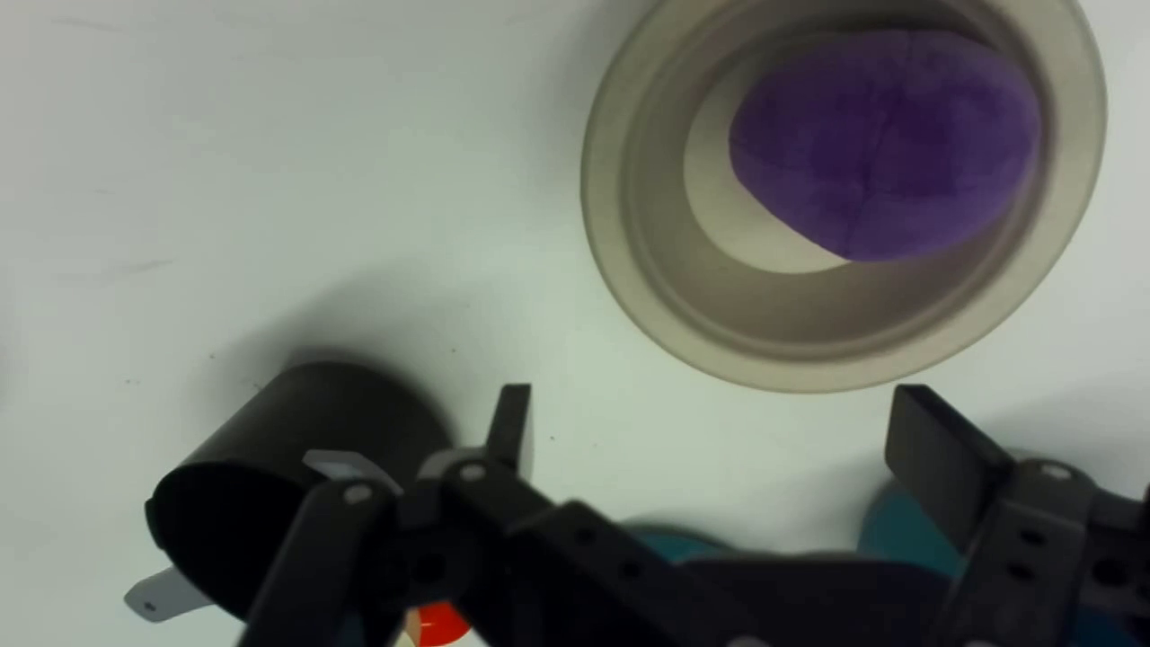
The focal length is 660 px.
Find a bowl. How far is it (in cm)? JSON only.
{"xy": [784, 320], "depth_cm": 25.5}
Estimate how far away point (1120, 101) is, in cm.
22.5
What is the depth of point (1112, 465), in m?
0.302
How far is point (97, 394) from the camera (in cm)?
36.6
